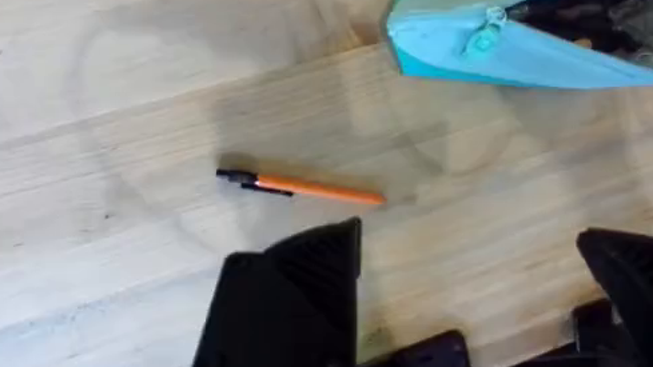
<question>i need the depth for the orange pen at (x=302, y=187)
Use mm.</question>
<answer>The camera's distance to the orange pen at (x=302, y=187) comes out to 413 mm.</answer>
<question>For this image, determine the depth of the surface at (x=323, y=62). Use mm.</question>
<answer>In this image, the depth of the surface at (x=323, y=62) is roughly 401 mm.</answer>
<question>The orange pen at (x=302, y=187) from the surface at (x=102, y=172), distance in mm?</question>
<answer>A string stretched from the orange pen at (x=302, y=187) to the surface at (x=102, y=172) would measure 154 mm.</answer>
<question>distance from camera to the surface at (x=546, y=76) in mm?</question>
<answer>The range from the camera to the surface at (x=546, y=76) is 383 mm.</answer>
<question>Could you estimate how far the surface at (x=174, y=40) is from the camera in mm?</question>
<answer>The surface at (x=174, y=40) is at a depth of 378 mm.</answer>
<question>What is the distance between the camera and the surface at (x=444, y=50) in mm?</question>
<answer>From the viewpoint of this photo, the surface at (x=444, y=50) is 359 mm away.</answer>
